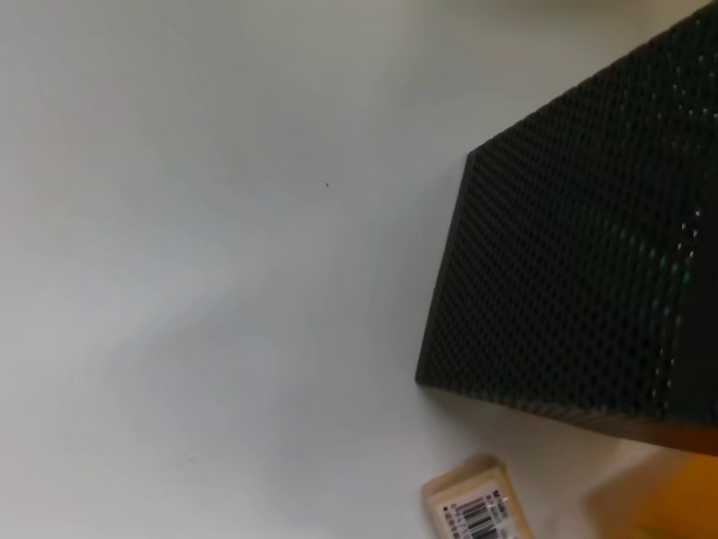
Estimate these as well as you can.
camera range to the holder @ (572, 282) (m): 0.14
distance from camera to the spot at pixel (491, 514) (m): 0.20
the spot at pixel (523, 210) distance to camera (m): 0.16
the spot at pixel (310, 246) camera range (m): 0.19
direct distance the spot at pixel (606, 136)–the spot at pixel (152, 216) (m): 0.11
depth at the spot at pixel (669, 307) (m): 0.11
